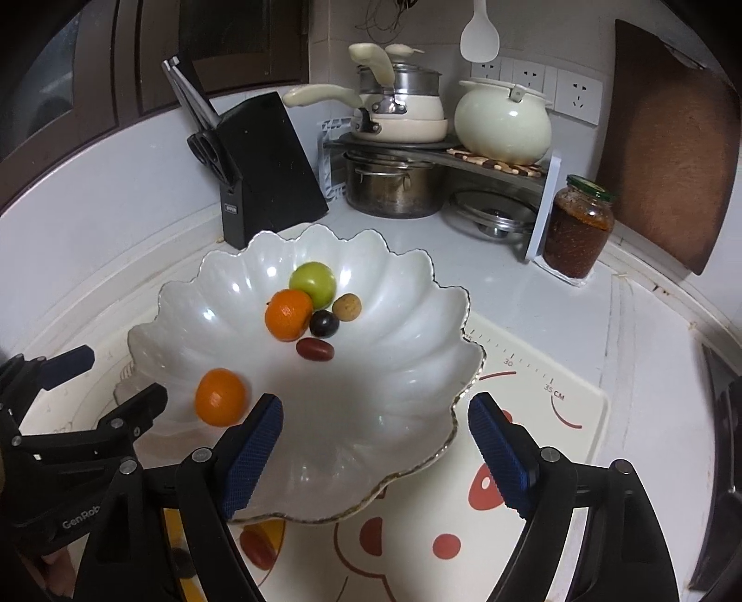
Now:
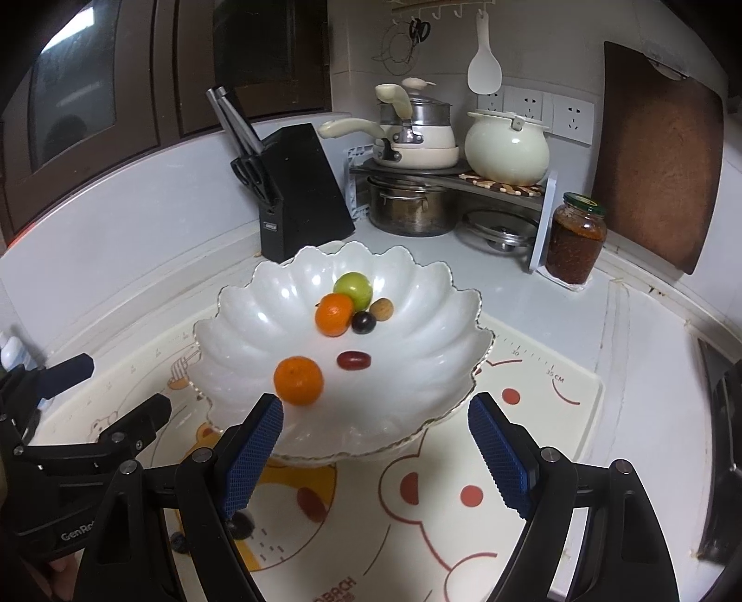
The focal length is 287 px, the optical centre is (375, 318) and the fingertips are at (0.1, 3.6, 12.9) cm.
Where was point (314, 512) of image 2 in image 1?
[260, 557]
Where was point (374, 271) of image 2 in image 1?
[341, 260]
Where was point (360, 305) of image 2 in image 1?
[320, 302]
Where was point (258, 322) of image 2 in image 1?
[203, 323]
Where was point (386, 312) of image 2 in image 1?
[351, 311]
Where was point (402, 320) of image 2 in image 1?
[371, 322]
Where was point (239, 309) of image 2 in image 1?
[181, 308]
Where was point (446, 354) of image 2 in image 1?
[423, 369]
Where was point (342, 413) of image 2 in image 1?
[293, 441]
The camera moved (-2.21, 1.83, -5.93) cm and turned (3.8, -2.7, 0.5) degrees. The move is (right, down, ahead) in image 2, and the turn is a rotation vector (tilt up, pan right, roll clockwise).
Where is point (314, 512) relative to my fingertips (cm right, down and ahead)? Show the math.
In image 1: (260, 557)
Lens distortion: too large to triangulate
Depth ≈ 18.4 cm
Right of the camera ≈ -4.8 cm
Down from the camera ≈ 15.2 cm
From the fingertips = (right, down, depth) − fingertips = (-4.8, 15.2, 18.4) − (0.1, 3.6, 12.9) = (-4.9, 11.6, 5.5) cm
Is that point where the fingertips would close? no
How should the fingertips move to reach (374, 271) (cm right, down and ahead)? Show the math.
In image 1: (341, 260)
Lens distortion: too large to triangulate
Depth ≈ 36.1 cm
Right of the camera ≈ 0.0 cm
Down from the camera ≈ -6.0 cm
From the fingertips = (right, down, depth) − fingertips = (0.0, -6.0, 36.1) − (0.1, 3.6, 12.9) = (-0.1, -9.6, 23.2) cm
Is that point where the fingertips would close? no
